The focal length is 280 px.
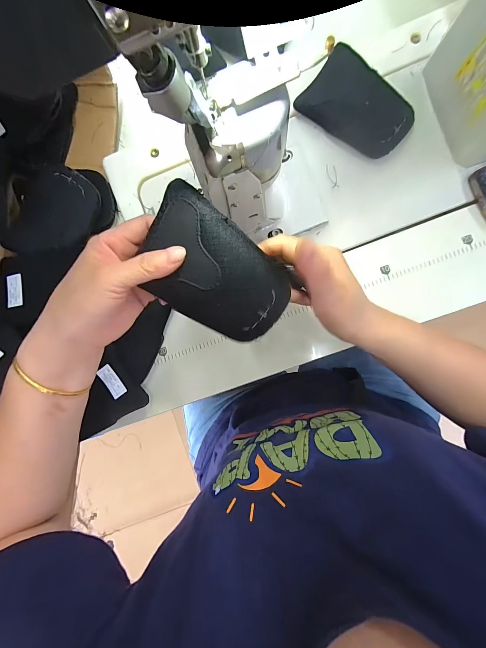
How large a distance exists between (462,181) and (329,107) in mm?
179

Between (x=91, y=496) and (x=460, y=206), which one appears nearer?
(x=460, y=206)

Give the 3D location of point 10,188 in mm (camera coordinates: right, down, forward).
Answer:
(-307, -178, 364)

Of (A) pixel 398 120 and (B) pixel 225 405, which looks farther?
(B) pixel 225 405

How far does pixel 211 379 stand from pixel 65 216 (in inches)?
10.97

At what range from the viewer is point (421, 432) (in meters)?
0.22

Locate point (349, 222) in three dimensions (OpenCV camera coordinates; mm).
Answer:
(130, -124, 338)

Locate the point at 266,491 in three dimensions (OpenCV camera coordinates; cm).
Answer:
(1.7, 11.9, 19.7)

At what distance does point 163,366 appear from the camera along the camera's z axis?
14.22 inches

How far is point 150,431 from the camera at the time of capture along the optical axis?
1.12 metres

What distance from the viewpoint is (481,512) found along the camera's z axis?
0.509 ft

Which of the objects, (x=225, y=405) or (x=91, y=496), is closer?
(x=225, y=405)

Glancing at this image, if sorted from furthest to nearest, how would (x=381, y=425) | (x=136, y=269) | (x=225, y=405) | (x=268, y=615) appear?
(x=225, y=405), (x=381, y=425), (x=136, y=269), (x=268, y=615)

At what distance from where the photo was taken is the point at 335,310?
21.4 centimetres

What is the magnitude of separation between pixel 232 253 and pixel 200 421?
356 millimetres

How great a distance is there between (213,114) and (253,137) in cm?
2.9

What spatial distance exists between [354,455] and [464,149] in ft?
1.17

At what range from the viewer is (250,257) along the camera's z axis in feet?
0.72

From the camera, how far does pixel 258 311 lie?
22.9 cm

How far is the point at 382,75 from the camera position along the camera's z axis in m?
0.33

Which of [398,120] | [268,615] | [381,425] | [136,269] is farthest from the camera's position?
[398,120]

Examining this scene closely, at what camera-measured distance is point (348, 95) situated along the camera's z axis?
31.6 cm

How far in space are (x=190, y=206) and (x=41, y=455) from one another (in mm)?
249
